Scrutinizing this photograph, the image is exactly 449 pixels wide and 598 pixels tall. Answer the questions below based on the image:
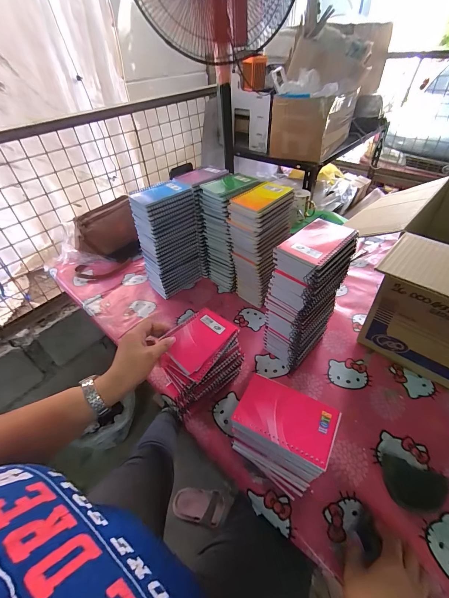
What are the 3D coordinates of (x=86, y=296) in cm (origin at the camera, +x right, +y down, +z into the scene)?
(-41.3, -0.7, 82.6)

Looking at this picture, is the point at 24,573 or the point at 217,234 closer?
the point at 24,573

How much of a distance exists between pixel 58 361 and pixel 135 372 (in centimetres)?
85.8

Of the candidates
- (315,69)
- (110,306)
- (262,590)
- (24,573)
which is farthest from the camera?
(315,69)

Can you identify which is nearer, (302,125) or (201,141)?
(302,125)

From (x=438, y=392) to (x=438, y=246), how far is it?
317 millimetres

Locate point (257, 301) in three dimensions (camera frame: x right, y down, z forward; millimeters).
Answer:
(90, 6, 741)

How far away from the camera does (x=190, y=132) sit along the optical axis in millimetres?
1191

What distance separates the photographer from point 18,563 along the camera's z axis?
190 mm

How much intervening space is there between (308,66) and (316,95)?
0.147 m

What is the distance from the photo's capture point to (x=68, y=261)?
2.957 ft

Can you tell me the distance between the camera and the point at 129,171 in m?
1.063

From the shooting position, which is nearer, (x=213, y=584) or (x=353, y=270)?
(x=213, y=584)

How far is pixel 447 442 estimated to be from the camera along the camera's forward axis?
477mm

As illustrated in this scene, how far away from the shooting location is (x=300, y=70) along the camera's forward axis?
3.110ft

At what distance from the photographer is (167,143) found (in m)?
1.132

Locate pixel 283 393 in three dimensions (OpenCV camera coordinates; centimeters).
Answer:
(8.8, 14.0, 40.9)

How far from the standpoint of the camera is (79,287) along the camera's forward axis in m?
0.864

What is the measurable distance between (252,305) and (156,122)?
32.95 inches

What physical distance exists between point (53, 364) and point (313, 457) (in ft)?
3.509

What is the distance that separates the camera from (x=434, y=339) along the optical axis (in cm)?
50.2

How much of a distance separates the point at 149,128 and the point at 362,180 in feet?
3.830

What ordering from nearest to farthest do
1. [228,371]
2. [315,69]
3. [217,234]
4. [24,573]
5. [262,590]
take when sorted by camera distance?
[24,573] → [262,590] → [228,371] → [217,234] → [315,69]
